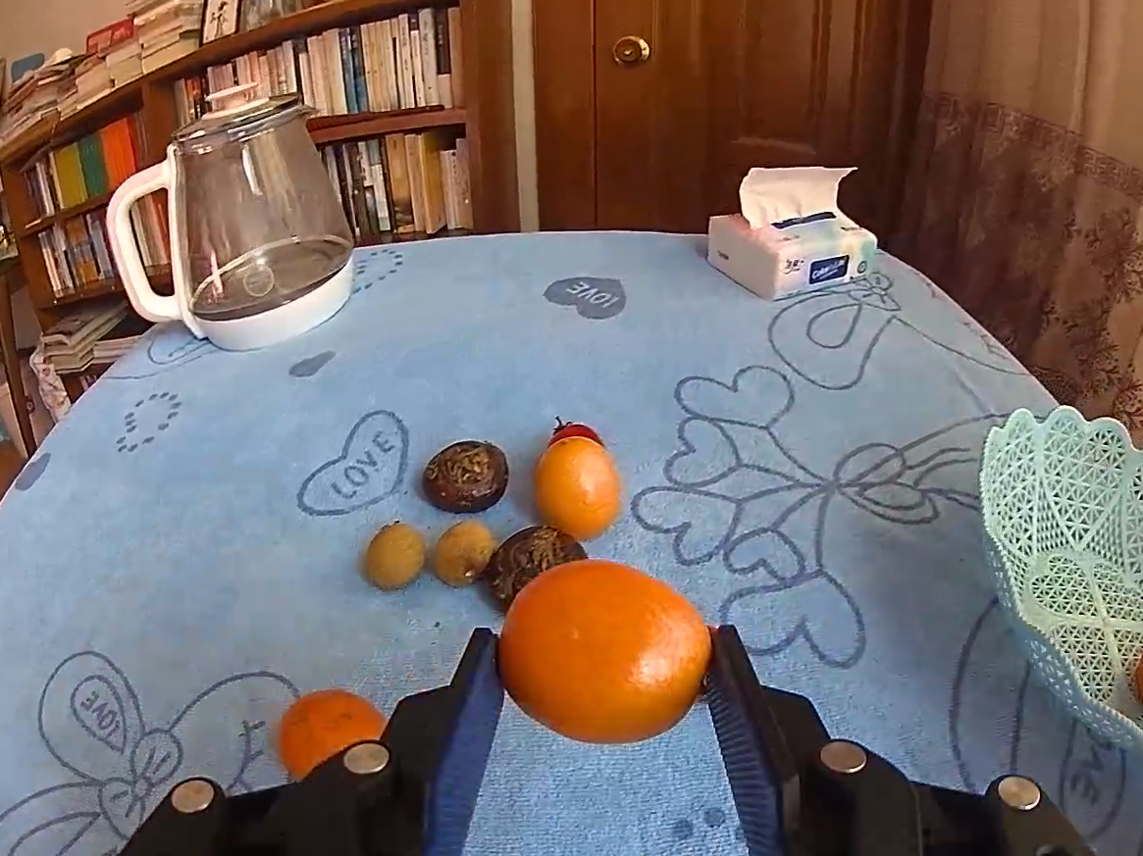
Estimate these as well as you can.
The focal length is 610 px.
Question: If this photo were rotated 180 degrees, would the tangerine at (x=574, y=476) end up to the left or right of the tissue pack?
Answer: right

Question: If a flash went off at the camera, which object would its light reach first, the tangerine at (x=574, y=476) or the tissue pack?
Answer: the tangerine

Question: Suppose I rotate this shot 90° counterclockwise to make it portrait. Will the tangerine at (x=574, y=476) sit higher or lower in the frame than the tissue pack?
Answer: lower

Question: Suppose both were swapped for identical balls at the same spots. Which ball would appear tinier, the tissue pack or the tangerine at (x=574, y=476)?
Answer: the tissue pack

